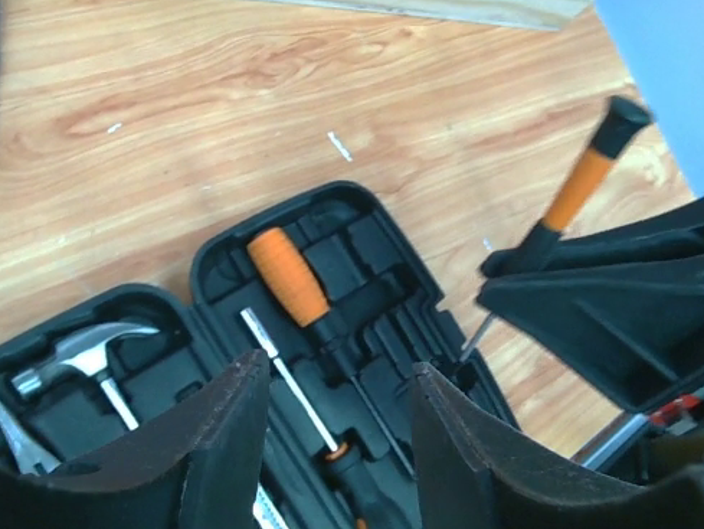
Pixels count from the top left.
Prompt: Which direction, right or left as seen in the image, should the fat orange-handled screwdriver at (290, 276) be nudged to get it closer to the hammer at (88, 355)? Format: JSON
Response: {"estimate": "left"}

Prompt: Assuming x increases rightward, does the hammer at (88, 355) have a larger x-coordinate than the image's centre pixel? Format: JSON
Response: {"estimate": "no"}

